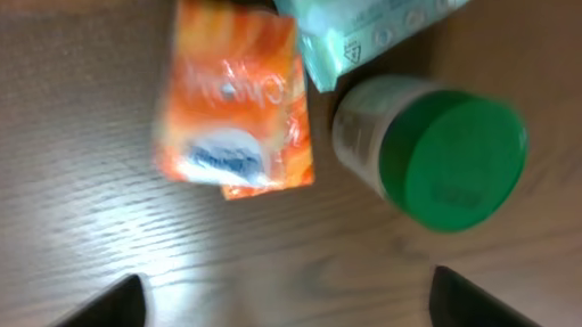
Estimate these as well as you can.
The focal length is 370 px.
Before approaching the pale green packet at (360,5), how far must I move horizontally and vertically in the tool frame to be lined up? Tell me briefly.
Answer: Go 4.0 cm to the right and 6.8 cm up.
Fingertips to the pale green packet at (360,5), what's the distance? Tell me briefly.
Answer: Approximately 15.5 cm.
